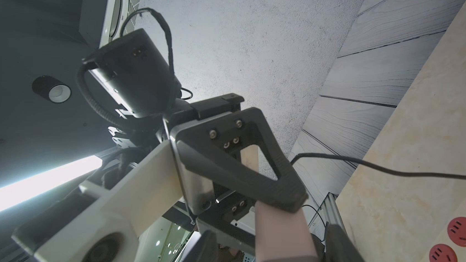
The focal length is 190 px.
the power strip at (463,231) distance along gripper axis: 10 cm
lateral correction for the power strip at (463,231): right
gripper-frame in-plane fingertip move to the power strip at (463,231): 26 cm to the right, 14 cm down
